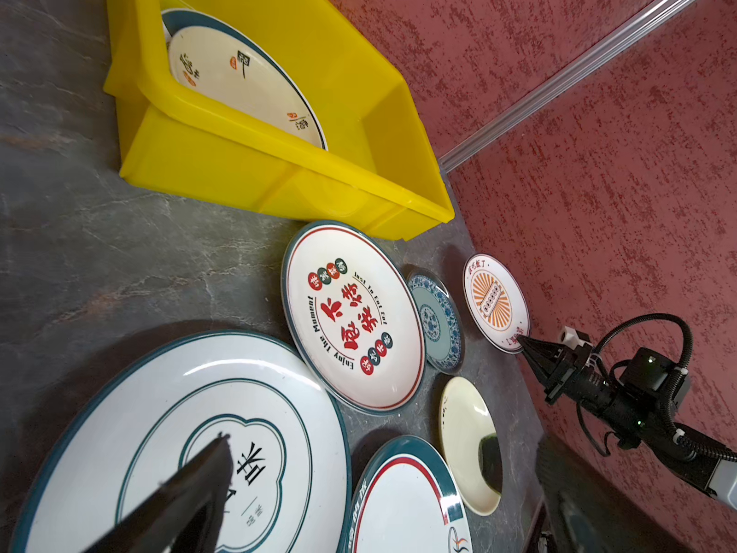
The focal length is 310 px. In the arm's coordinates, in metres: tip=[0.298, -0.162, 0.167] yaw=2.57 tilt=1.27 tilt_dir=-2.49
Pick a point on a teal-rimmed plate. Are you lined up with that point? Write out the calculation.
Teal-rimmed plate: at (407, 511)
Where the gripper would land, going straight down: (177, 493)
Offset right in the image: about 0.209 m
Offset up in the image: about -0.003 m
Image right, in the arm's axes = (cos(yaw), sin(yaw)) = (cos(2.57), sin(2.57)) = (-0.841, 0.541)
Image up, in the arm's axes = (-sin(yaw), cos(yaw)) = (-0.541, -0.841)
Move = offset right * image right + offset up * image up = 0.209 * (-0.841, 0.541) + (-0.003) * (-0.541, -0.841) = (-0.174, 0.116) m
New position = tip + move = (0.298, -0.162) + (-0.174, 0.116) = (0.124, -0.046) m
Distance to move = sqrt((-0.174)^2 + 0.116^2) = 0.209 m
Lined up (within 0.02 m)? 0.209 >= 0.02, so no
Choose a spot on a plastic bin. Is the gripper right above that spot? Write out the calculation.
Plastic bin: at (199, 150)
Where the gripper would land, going straight down: (177, 493)
Offset right in the image: about -0.072 m, after correcting for the viewing angle (in raw pixels, the point is right of the landing spot)
Offset up in the image: about 0.166 m
Image right, in the arm's axes = (cos(yaw), sin(yaw)) = (cos(2.57), sin(2.57)) = (-0.841, 0.541)
Image up, in the arm's axes = (-sin(yaw), cos(yaw)) = (-0.541, -0.841)
Move = offset right * image right + offset up * image up = -0.072 * (-0.841, 0.541) + 0.166 * (-0.541, -0.841) = (-0.029, -0.179) m
New position = tip + move = (0.298, -0.162) + (-0.029, -0.179) = (0.269, -0.341) m
Distance to move = sqrt((-0.029)^2 + (-0.179)^2) = 0.181 m
Lined up (within 0.02 m)? 0.181 >= 0.02, so no
